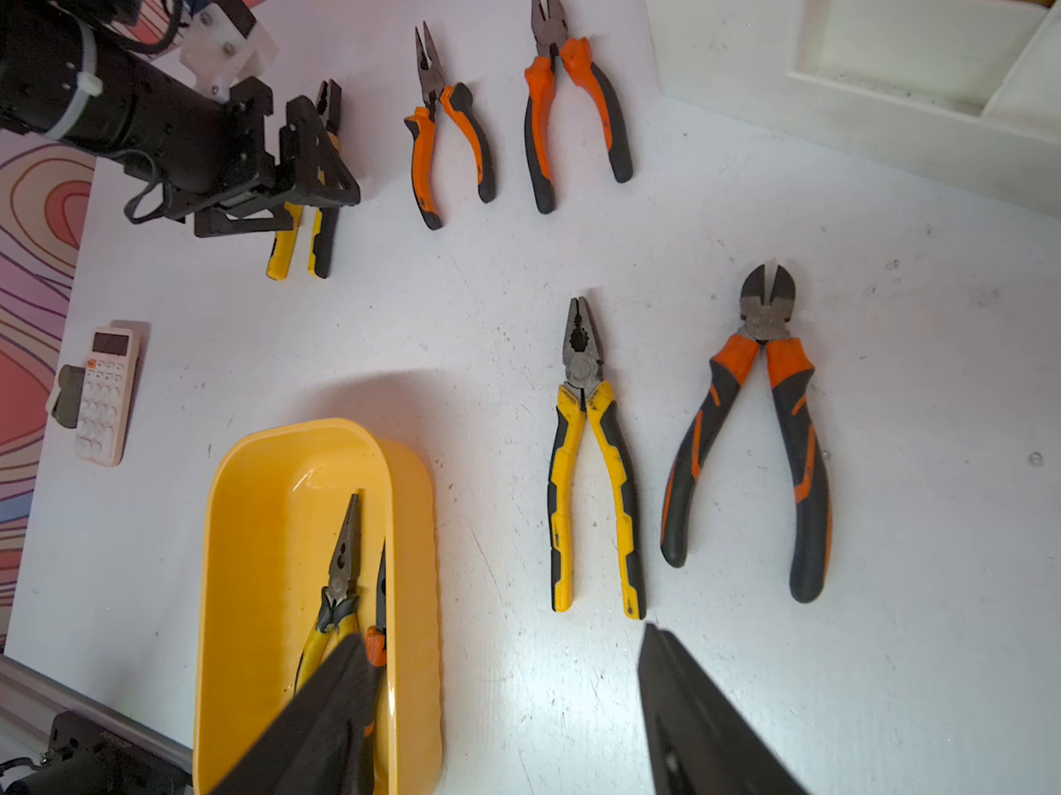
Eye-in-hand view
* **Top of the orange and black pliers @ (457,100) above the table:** 0.023 m.
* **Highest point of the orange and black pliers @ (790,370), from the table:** 0.022 m.
